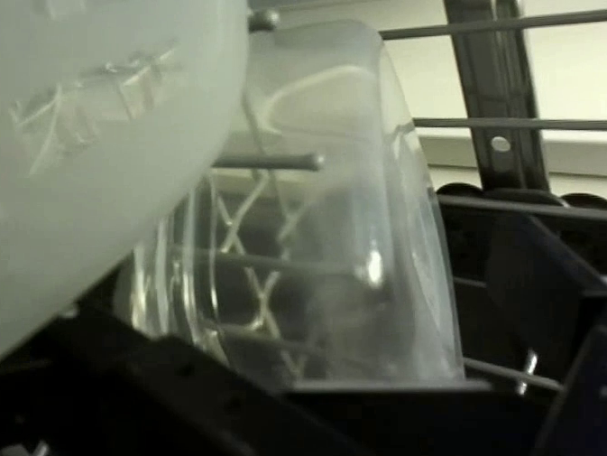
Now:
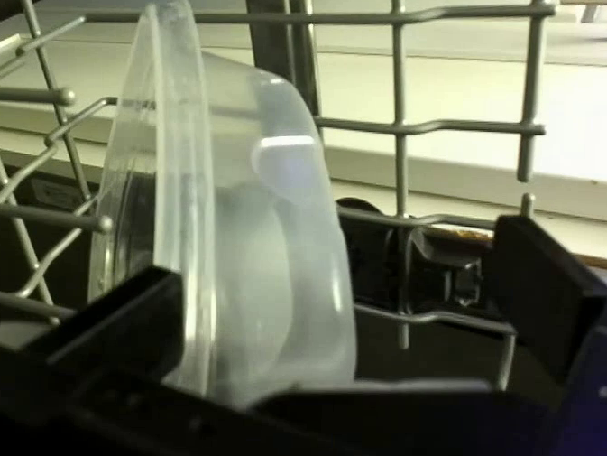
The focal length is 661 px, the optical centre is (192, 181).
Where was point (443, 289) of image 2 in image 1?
out of view
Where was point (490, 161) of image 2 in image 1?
out of view
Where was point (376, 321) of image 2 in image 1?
out of view
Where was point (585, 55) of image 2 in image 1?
out of view
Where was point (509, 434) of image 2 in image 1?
on the gripper
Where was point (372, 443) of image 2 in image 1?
on the gripper
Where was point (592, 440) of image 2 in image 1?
on the gripper
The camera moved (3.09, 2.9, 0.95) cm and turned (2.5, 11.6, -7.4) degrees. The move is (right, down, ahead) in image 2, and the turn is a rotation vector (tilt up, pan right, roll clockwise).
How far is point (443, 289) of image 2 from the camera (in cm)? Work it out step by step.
Same point in image 1: out of view, so can't triangulate
Estimated depth ≈ 27.5 cm
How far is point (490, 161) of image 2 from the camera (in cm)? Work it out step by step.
Same point in image 1: out of view, so can't triangulate
Estimated depth ≈ 33.2 cm
